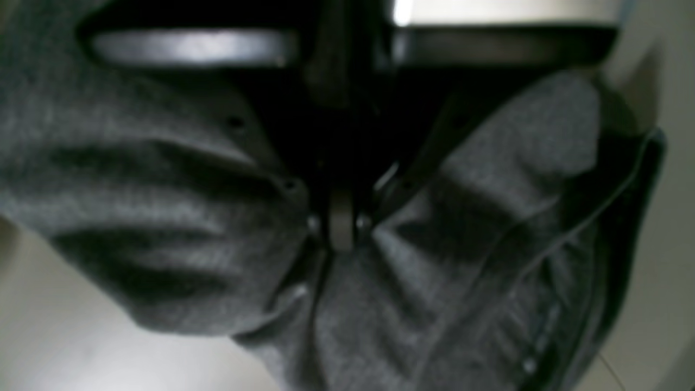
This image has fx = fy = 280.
Prompt: Distance of the surface at (436, 226) from the lens?
Response: 5.3 inches

Prompt: Looking at this photo, would you say the surface at (632, 330) is nearer to the camera than the surface at (444, 212)?
Response: No

Prompt: What's the z-distance of the surface at (214, 229) from the camera?
Response: 4.4 inches

Prompt: please estimate depth for the surface at (151, 360)
Response: 5.2 inches

Prompt: Could you tell me how far apart the surface at (151, 360) and the surface at (632, 330) really are?
Response: 10.3 inches

Prompt: Which one's further back, the surface at (614, 376) or the surface at (90, 328)?
Response: The surface at (614, 376)

Prompt: So how far is the surface at (90, 328) from the surface at (444, 212)?
Response: 6.5 inches

